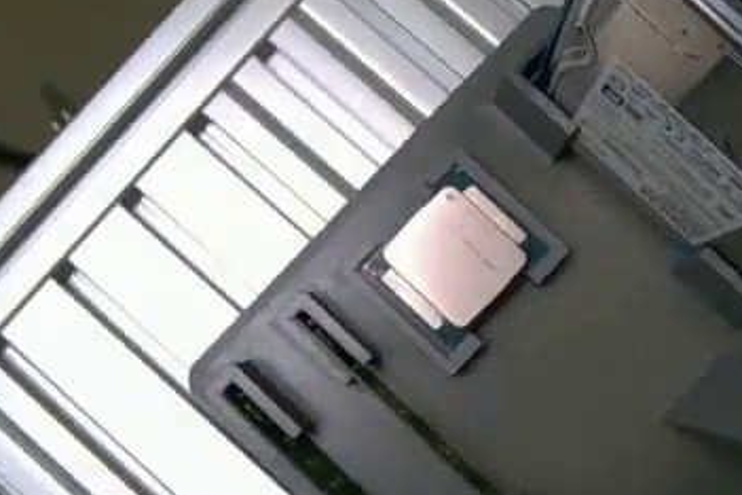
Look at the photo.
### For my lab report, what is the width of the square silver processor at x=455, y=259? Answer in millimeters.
About 48 mm.

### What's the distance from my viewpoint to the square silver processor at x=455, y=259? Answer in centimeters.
30.6 cm from the camera.

